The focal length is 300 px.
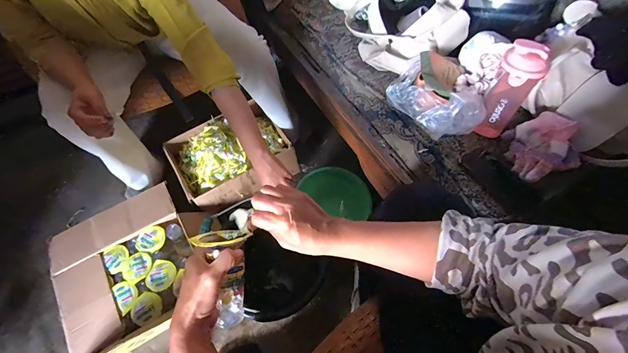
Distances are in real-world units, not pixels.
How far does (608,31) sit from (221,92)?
73.7 centimetres

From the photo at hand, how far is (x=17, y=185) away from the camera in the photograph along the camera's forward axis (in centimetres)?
87.0

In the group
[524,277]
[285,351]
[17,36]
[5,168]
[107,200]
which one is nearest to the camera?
[524,277]

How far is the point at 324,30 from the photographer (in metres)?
0.833

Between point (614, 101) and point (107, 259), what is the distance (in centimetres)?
119.7

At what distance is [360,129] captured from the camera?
2.443 feet

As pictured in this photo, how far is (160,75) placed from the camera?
79.0cm

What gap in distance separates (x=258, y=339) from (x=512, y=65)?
0.852m

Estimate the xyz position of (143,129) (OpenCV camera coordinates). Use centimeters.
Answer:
(-52.6, -14.5, 92.6)

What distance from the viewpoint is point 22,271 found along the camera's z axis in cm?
85.7

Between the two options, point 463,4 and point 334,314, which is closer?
point 463,4

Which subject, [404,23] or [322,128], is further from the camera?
[322,128]

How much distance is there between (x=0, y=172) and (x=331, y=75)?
0.962 metres

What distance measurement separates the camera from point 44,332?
0.806 metres

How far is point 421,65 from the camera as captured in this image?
640mm

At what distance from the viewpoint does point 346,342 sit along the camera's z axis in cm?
50.4

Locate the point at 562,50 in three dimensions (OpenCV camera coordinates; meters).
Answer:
(0.561, -0.285, 0.667)

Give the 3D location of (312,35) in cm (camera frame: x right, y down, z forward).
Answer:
(-0.5, -39.4, 83.4)

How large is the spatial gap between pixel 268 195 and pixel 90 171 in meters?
0.903

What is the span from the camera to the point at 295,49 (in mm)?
882

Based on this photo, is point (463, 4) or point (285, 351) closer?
point (463, 4)

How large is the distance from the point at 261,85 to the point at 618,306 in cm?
79.4

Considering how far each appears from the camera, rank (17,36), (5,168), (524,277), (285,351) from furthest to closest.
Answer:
1. (5,168)
2. (285,351)
3. (17,36)
4. (524,277)
